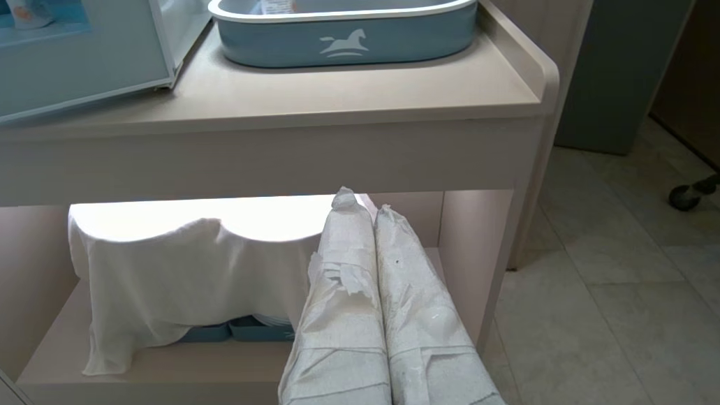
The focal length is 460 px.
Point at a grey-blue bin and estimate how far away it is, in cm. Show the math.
Pixel: (376, 30)
Edge pixels: (220, 33), (473, 33)
Span in the image = 473 - 220 = 253 px
True span: about 31.0 cm
Depth = focal length * true span / span in the image = 460 * 31.0 / 253 = 56.4 cm
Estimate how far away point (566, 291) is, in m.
1.407
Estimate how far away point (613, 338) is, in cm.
128.4
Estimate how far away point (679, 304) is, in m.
1.365
